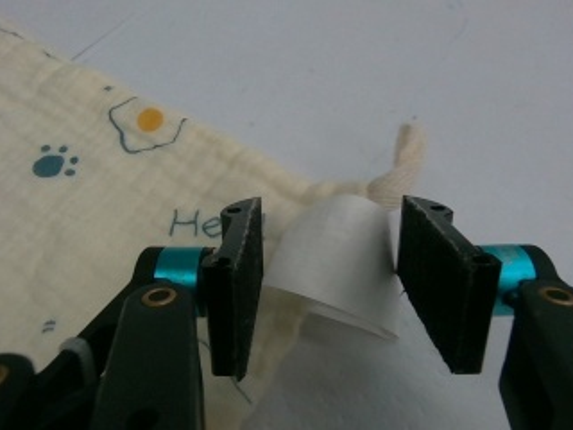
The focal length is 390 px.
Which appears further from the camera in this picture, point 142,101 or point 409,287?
point 142,101

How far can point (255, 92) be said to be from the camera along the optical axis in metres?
0.160

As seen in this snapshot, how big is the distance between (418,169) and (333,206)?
0.192 ft

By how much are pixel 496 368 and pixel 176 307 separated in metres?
0.095

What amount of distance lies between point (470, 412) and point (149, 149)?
0.134 meters

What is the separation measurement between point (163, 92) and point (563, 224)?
0.517 feet

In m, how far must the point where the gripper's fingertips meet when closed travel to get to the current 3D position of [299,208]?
0.024

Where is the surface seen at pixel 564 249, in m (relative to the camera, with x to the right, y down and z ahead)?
(0.093, 0.012, 0.128)

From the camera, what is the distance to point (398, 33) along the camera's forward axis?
0.587 feet

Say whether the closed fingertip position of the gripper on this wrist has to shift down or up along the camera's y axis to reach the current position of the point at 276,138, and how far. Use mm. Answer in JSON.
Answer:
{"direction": "up", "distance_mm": 37}

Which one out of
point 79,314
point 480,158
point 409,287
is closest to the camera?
point 409,287

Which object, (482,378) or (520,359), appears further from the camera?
(482,378)

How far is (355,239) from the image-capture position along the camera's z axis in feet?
0.300

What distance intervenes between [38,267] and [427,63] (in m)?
0.169

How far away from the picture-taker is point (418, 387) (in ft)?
0.351

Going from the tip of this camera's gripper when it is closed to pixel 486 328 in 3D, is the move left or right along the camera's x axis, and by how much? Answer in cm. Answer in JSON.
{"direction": "right", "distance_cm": 2.5}

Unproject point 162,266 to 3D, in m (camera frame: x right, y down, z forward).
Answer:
(-0.025, 0.010, 0.078)

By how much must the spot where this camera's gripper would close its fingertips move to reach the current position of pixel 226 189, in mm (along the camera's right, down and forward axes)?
(-31, -17, 25)

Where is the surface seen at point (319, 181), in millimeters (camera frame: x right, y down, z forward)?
(12, -12, 139)

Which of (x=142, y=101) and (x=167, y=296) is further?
(x=142, y=101)

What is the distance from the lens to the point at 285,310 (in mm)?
116

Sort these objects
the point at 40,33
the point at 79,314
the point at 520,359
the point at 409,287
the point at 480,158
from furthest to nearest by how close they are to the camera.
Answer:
the point at 40,33 > the point at 480,158 > the point at 79,314 > the point at 409,287 > the point at 520,359

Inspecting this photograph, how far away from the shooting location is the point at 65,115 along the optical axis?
0.152 meters

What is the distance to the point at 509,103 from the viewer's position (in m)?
0.159

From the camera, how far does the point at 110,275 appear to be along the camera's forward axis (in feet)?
0.398

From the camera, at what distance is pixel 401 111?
155 millimetres
